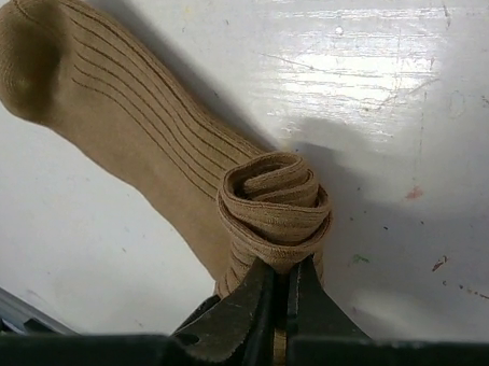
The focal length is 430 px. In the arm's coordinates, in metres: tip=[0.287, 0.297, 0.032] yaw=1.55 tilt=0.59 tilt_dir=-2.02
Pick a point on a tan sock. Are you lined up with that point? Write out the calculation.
Tan sock: at (71, 73)
Going straight down, the gripper lands at: (317, 228)
Offset right in the picture ≈ -0.109 m
Offset up in the picture ≈ 0.047 m
Picture right, in the arm's axes = (cos(yaw), sin(yaw)) = (cos(1.55), sin(1.55)) = (0.021, 1.000)
Picture up, in the arm's axes = (-sin(yaw), cos(yaw)) = (-1.000, 0.021)
Move = offset right × picture right + offset up × picture up = -0.109 × (0.021, 1.000) + 0.047 × (-1.000, 0.021) = (-0.049, -0.108) m
New position = tip + move = (0.287, 0.297) + (-0.049, -0.108) = (0.238, 0.189) m
Length of the move = √((-0.049)² + (-0.108)²) = 0.119 m
Lined up (within 0.02 m)? 0.119 ≥ 0.02, so no
